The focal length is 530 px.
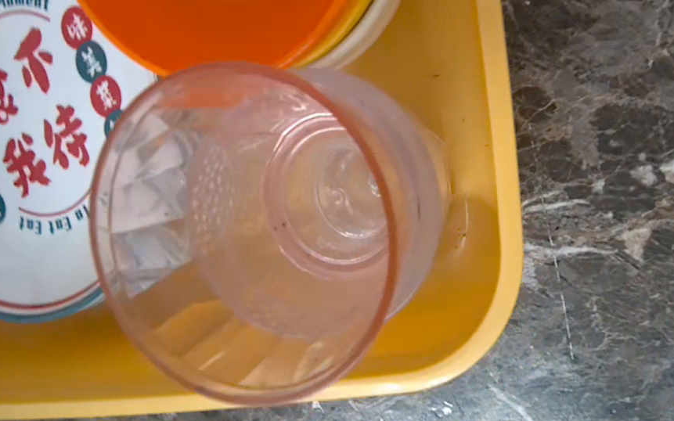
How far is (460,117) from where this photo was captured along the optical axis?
0.24 m

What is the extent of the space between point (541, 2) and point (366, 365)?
16.5 cm

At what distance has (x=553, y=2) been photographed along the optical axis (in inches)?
8.76

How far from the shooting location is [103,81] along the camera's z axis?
0.898 ft

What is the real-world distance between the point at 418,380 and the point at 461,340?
0.02 metres

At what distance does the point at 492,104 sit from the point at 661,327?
14.1 centimetres

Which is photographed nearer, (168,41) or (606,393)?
(168,41)

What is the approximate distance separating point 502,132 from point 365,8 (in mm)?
62

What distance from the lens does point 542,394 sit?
248 mm

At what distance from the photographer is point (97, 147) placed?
0.28m

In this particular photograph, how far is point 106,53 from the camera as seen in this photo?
27.1 cm

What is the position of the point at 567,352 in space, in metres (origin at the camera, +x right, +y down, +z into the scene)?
(0.113, 0.065, 0.241)

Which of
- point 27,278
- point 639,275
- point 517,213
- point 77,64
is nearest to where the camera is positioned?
point 517,213

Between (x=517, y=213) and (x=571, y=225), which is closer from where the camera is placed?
(x=517, y=213)

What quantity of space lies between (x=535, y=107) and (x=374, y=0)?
93mm

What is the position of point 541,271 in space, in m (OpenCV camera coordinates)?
(0.099, 0.027, 0.240)

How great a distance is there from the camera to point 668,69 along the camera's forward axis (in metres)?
0.21

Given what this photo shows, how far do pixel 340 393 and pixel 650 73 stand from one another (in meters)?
0.18

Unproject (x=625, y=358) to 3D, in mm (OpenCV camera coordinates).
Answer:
(138, 66, 231)

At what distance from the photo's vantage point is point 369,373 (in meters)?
0.20

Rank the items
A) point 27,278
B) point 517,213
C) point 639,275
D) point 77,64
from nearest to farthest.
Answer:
point 517,213 < point 639,275 < point 77,64 < point 27,278

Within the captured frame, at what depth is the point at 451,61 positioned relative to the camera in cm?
23.9

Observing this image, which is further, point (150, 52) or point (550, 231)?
point (550, 231)
